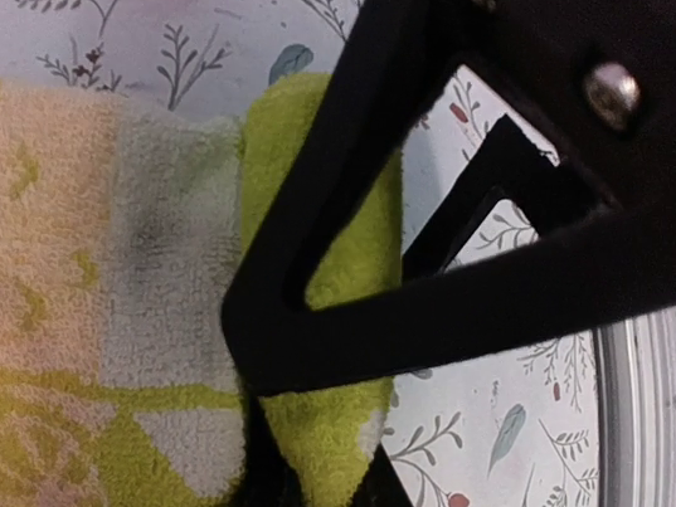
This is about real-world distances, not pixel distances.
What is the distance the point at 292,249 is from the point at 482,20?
0.141ft

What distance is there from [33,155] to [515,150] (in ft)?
0.388

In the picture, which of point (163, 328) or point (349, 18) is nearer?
point (163, 328)

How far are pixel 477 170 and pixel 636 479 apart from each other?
0.226 metres

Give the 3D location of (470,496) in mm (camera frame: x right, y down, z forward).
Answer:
(46, 85, 130)

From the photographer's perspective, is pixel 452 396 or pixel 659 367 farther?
pixel 659 367

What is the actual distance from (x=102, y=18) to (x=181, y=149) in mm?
60

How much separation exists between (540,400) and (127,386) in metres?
0.154

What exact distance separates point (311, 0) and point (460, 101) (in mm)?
77

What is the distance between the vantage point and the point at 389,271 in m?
0.083

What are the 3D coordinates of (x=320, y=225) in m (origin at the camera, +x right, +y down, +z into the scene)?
(-0.003, -0.004, 0.064)

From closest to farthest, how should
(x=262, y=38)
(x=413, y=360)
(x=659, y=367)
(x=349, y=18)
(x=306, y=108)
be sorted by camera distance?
(x=413, y=360) → (x=306, y=108) → (x=262, y=38) → (x=349, y=18) → (x=659, y=367)

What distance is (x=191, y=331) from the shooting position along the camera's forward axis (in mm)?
84

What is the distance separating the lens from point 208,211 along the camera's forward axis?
93mm

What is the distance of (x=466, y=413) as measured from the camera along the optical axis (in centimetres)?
13.7

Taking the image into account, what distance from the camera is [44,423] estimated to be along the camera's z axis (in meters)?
0.064

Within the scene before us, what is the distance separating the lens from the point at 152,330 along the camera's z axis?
80mm

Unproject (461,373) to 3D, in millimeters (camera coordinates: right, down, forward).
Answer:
(42, 41, 140)

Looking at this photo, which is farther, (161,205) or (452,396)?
(452,396)

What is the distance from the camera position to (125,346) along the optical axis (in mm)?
76

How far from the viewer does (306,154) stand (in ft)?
0.209

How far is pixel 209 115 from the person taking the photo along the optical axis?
0.116 metres

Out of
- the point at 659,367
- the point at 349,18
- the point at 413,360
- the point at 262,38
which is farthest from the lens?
the point at 659,367
